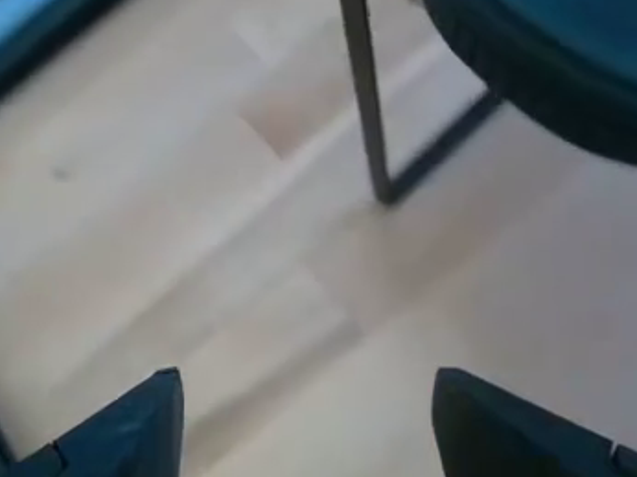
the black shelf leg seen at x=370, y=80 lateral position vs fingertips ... 3.0 cm to the right
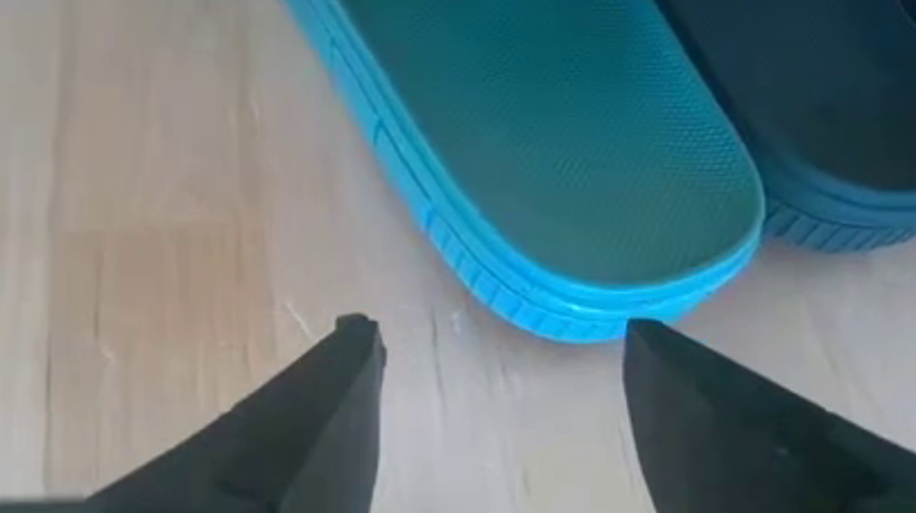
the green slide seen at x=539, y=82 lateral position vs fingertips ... 1.2 cm to the right
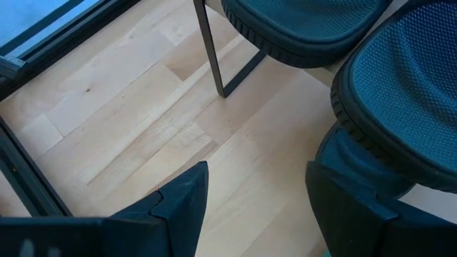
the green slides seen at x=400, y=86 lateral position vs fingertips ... 5.8 cm to the right
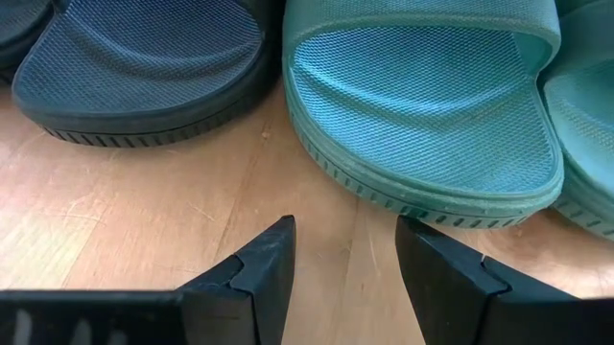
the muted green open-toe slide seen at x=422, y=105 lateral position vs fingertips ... 2.9 cm to the right
